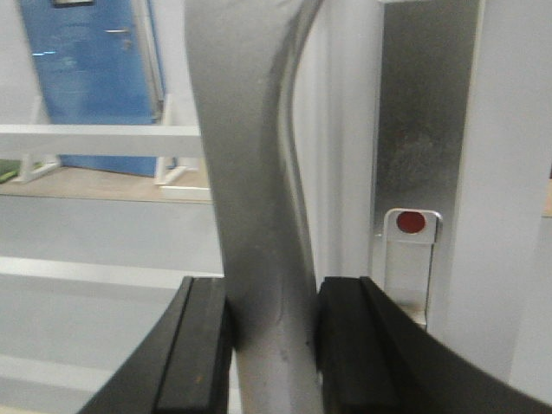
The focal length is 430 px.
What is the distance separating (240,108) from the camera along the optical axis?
0.081 m

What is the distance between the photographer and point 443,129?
17.0 cm

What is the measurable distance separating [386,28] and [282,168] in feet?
0.378

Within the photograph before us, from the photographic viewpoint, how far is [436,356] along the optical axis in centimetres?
7.4

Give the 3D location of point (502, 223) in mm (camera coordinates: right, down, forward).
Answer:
(95, 7, 182)

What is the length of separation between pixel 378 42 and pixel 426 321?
139 millimetres

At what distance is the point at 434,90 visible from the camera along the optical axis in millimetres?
166

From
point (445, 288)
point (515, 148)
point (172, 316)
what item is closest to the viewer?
point (172, 316)

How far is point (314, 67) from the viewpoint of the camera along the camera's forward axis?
205 mm

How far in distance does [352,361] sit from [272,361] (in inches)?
1.23

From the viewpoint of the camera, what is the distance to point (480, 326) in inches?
8.08

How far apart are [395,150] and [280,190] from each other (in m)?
0.110

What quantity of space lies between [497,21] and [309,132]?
3.65 inches

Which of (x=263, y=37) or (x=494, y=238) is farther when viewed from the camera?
(x=494, y=238)

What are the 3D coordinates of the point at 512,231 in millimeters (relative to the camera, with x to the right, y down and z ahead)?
(100, 10, 182)

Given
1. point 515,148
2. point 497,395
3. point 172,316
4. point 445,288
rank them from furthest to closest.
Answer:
1. point 445,288
2. point 515,148
3. point 172,316
4. point 497,395

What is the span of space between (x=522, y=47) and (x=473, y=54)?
1.9cm

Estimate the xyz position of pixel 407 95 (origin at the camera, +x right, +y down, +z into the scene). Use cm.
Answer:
(5.3, -4.5, 17.3)

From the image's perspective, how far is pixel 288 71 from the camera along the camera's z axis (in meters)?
0.077

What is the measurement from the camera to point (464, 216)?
0.184 meters

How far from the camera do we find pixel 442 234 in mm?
191

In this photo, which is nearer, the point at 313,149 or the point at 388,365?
the point at 388,365

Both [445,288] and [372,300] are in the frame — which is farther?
[445,288]
